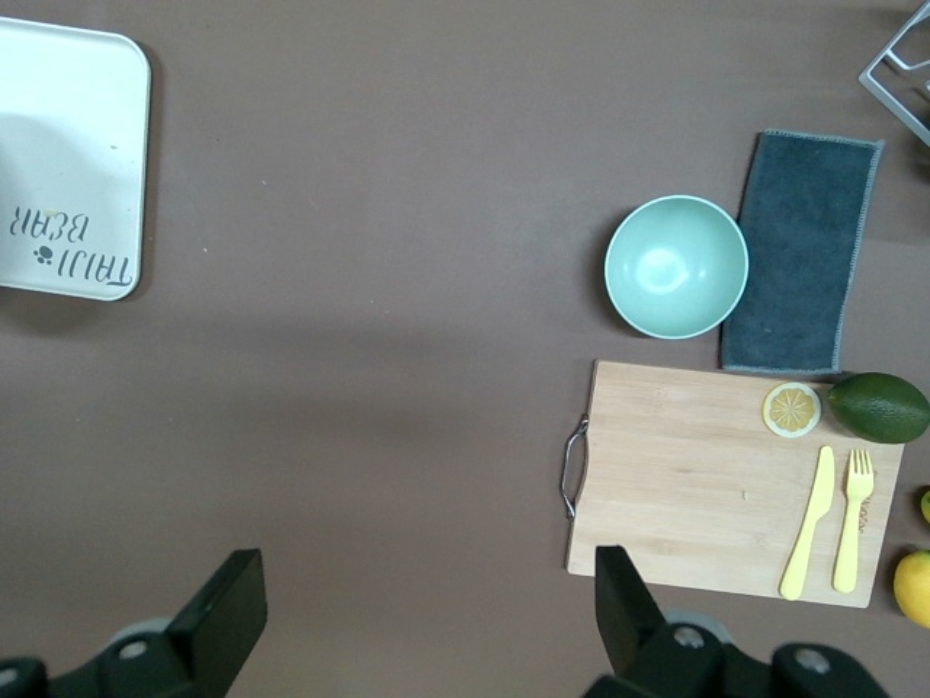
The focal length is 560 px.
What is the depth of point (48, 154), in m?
0.582
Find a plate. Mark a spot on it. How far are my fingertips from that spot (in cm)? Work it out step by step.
Where the fingertips would meet: pixel (431, 556), depth ~ 16.4 cm
Plate: pixel (76, 86), depth ~ 57.1 cm
Forward = object depth - fingertip depth = 57.1 - 16.4 = 40.7 cm
Right of the fingertips ~ -39.1 cm
Down from the fingertips ~ -33.1 cm
Straight-line distance = sqrt(forward**2 + right**2 + down**2) = sqrt(40.7**2 + (-39.1)**2 + (-33.1)**2) = 65.4 cm
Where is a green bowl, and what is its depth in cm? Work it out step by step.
Position in the image: (676, 265)
Opposite edges: (676, 195), (676, 338)
Span in the image = 338 - 195 = 143 px
Actual span ~ 13.5 cm
Distance from the camera = focal length * actual span / span in the image = 560 * 13.5 / 143 = 52.9 cm
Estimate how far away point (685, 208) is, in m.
0.535
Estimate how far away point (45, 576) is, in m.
0.648
